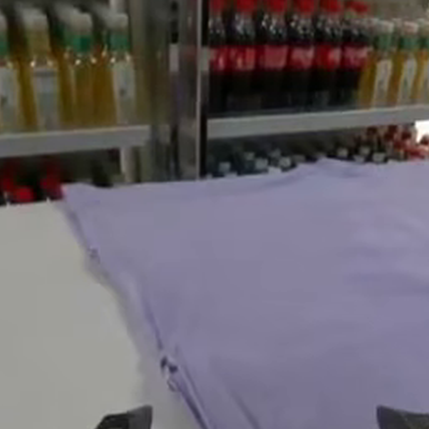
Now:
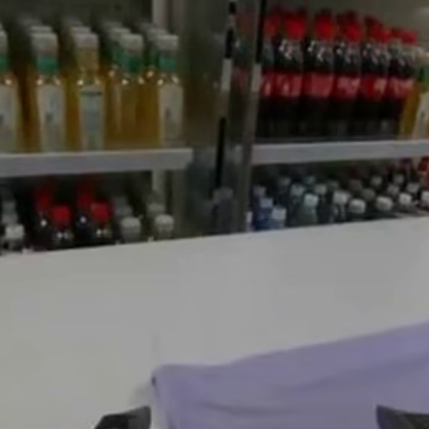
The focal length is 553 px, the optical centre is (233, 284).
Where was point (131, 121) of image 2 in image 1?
[87, 101]
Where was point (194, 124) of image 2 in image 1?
[151, 102]
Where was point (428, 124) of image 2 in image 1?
[386, 92]
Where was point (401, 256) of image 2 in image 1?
[327, 202]
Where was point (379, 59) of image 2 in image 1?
[332, 29]
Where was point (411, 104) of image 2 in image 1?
[368, 73]
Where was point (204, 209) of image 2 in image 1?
hidden
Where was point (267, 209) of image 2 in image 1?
hidden
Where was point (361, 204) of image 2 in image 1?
hidden
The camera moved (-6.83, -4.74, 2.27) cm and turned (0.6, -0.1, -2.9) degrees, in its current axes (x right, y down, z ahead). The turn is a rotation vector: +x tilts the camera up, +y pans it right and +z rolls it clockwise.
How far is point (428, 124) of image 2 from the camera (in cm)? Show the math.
In image 1: (386, 92)
Lens distortion: small
Without the rotation = (386, 92) rotated by (-0.6, 0.1, 2.9) degrees = (396, 106)
Disparity in x = 396 - 428 = -32 px
Pixels from centre = 396 - 233 = 163 px
Depth = (focal length · move right - pixels from centre · move ahead) / disparity = (553 · (-6.83) - 163 · 2.27) / (-32) = (-3776.99 - 370.01) / (-32) = -4147 / (-32) = 129.6 cm
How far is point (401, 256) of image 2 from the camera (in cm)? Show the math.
In image 1: (327, 202)
Lens distortion: small
Without the rotation = (327, 202) rotated by (-0.6, 0.1, 2.9) degrees = (332, 213)
Disparity in x = 332 - 401 = -69 px
Pixels from centre = 332 - 233 = 99 px
Depth = (focal length · move right - pixels from centre · move ahead) / disparity = (553 · (-6.83) - 99 · 2.27) / (-69) = (-3776.99 - 224.73) / (-69) = -4001.72 / (-69) = 58.0 cm
